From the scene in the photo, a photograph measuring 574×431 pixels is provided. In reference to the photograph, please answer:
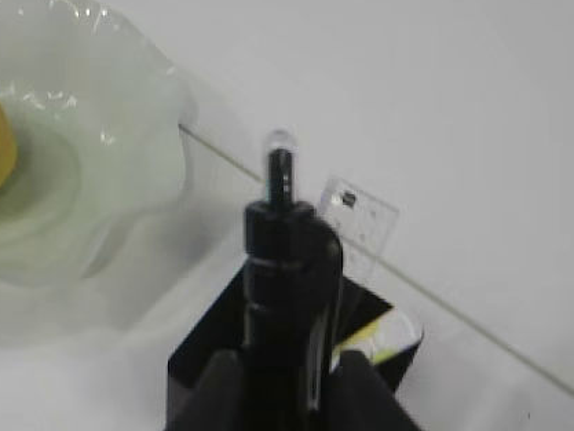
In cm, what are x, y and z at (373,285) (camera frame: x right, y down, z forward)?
(5.1, 4.1, 39.5)

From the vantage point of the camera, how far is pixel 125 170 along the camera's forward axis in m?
0.402

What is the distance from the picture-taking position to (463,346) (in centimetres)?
37.8

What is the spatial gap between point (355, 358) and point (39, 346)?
0.274 metres

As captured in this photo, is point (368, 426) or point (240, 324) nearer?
point (368, 426)

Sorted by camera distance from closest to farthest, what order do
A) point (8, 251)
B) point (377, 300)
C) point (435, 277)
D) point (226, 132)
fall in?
point (377, 300)
point (8, 251)
point (435, 277)
point (226, 132)

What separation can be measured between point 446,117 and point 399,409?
40.8 cm

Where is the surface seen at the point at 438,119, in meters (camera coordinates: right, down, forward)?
(0.107, -0.068, 0.477)

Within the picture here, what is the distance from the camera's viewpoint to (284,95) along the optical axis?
0.471m

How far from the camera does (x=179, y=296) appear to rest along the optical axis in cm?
37.2

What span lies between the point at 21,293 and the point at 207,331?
0.152 m

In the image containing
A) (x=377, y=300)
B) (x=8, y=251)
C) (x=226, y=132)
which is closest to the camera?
(x=377, y=300)

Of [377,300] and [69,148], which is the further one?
[69,148]

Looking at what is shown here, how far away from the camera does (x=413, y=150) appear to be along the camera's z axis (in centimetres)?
45.8

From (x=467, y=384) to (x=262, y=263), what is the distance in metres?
0.292

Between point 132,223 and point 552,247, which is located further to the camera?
point 552,247

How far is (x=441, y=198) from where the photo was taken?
43.7cm

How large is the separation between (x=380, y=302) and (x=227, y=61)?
274mm

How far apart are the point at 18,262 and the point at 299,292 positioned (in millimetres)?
303

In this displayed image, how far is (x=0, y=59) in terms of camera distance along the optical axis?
0.423 metres

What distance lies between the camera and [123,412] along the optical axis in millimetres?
331

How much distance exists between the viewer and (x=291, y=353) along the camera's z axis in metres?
0.107

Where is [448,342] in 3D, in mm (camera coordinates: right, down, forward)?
(90, 71, 378)
